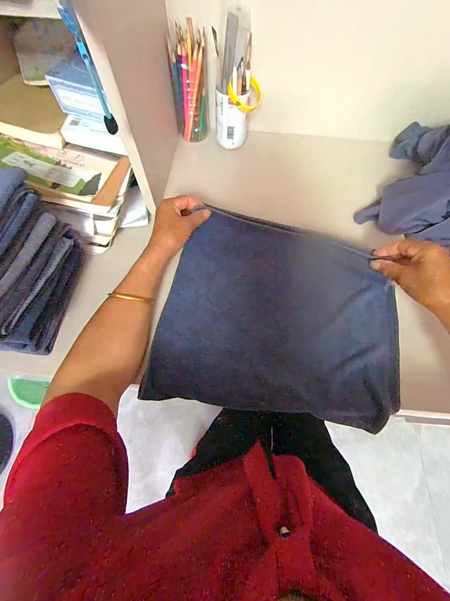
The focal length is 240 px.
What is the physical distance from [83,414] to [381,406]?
1.199 ft

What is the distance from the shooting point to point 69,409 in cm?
23.9

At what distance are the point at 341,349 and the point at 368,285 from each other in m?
0.12

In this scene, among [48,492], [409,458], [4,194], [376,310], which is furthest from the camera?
[409,458]

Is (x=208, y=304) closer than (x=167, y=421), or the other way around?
(x=208, y=304)

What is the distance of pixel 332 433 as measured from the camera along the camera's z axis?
38.33 inches

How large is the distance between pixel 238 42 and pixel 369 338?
0.53 m

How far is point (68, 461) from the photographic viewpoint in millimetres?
221

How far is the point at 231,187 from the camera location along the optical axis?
0.52 meters

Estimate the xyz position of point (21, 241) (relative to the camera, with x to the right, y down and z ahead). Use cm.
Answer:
(-24.5, -7.1, 28.6)

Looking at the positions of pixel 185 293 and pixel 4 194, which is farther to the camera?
pixel 185 293

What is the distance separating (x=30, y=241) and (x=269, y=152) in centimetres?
49.0

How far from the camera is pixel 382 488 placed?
0.91 m

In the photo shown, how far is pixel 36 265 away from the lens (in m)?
0.30

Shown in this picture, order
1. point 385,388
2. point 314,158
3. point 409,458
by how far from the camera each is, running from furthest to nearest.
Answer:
1. point 409,458
2. point 314,158
3. point 385,388

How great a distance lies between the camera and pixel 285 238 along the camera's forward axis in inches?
15.97

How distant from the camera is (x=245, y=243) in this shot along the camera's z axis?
40.7 centimetres

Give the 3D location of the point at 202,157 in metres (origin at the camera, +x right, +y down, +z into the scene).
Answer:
(-0.051, -0.320, 0.531)

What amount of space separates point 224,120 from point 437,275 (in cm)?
46.1

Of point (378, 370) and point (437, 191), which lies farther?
point (437, 191)

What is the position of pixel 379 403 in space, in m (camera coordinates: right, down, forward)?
(0.208, 0.138, 0.320)

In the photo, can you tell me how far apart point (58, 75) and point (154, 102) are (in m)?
0.20

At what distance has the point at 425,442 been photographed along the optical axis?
101.1 cm
